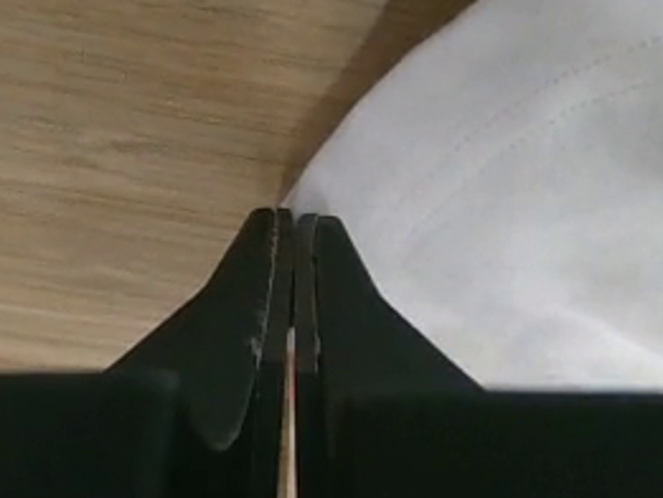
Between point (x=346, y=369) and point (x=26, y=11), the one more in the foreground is point (x=346, y=369).
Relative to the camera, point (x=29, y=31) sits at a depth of 13.8 cm.
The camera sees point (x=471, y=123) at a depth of 13.7 cm.
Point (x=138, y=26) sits 13.9 cm from the camera.
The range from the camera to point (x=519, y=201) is 14.5 cm.
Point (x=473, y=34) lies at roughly 12.8 cm from the camera.
